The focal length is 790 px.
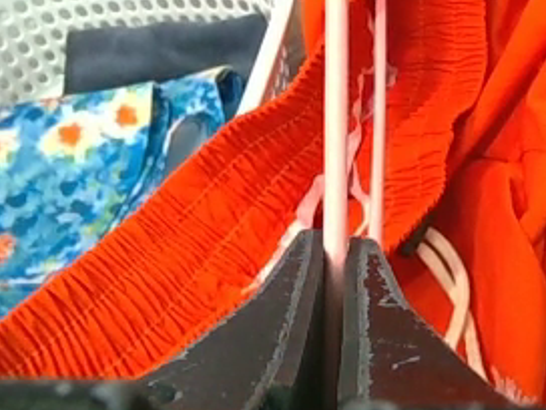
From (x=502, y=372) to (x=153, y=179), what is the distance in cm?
20.9

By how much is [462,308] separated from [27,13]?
1.158ft

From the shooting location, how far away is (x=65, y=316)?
0.256 m

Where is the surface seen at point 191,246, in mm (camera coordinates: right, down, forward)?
(-29, 15, 296)

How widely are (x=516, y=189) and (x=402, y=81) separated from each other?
0.205 ft

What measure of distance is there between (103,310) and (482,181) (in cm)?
15.3

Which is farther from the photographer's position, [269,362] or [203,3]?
[203,3]

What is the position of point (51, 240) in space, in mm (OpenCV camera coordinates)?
(-111, 17, 417)

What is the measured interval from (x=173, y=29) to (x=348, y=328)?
1.359 ft

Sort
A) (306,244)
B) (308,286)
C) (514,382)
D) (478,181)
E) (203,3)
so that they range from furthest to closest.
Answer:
(203,3) → (478,181) → (514,382) → (306,244) → (308,286)

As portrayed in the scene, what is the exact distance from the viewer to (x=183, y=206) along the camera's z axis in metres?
0.302

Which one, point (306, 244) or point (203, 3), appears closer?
point (306, 244)

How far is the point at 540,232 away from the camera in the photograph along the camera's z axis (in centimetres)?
28.6

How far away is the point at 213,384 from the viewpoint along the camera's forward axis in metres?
0.081

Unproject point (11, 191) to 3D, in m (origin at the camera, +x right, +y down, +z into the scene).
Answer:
(-0.143, -0.008, 0.455)

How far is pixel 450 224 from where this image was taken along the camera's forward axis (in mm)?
326

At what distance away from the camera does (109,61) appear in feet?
1.645

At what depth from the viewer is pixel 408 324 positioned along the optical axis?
0.321ft

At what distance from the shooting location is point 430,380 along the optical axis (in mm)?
80

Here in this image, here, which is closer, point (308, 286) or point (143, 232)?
point (308, 286)

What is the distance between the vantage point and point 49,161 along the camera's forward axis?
45.6cm

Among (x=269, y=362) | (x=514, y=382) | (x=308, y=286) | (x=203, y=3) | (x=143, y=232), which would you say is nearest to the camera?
(x=269, y=362)

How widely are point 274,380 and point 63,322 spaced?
0.605ft
